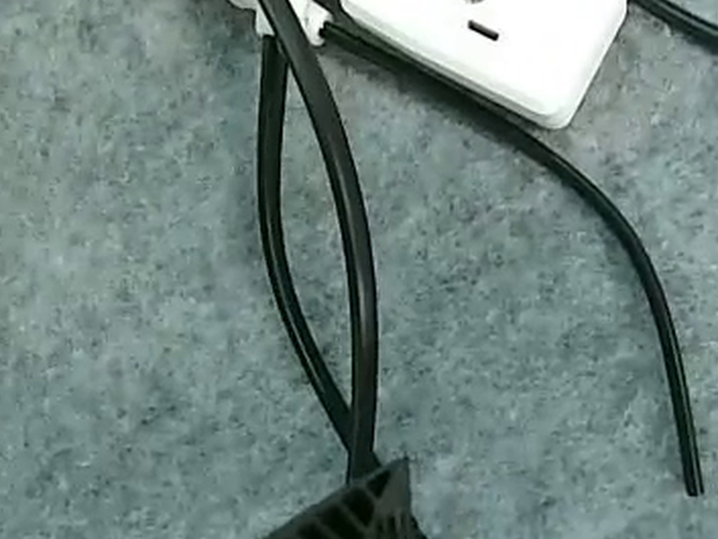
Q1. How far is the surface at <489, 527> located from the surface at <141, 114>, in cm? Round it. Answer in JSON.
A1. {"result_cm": 12}

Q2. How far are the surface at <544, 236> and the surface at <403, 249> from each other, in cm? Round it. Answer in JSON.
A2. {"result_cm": 3}

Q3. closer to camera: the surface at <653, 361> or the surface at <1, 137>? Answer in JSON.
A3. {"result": "surface at <653, 361>"}

